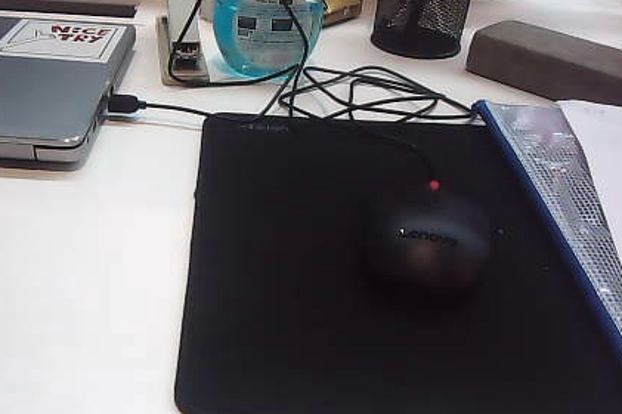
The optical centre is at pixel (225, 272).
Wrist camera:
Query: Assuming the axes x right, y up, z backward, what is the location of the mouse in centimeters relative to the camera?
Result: (9.5, 1.8, -31.9)
